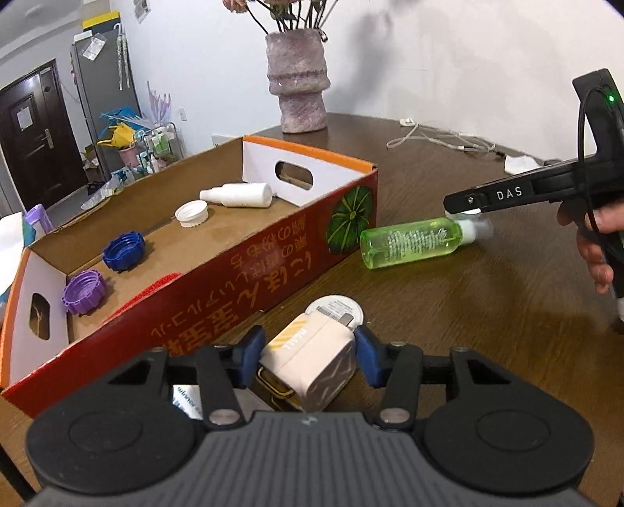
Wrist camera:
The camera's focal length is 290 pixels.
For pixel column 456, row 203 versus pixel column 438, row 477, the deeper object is pixel column 456, row 203.
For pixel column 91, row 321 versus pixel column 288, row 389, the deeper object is pixel column 91, row 321.
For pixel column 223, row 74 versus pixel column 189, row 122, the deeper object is pixel column 189, row 122.
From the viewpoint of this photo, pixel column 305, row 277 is 22.5 centimetres away.
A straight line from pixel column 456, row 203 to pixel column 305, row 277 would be 13.7 centimetres long.
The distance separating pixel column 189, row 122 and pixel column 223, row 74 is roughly 58.2 centimetres.
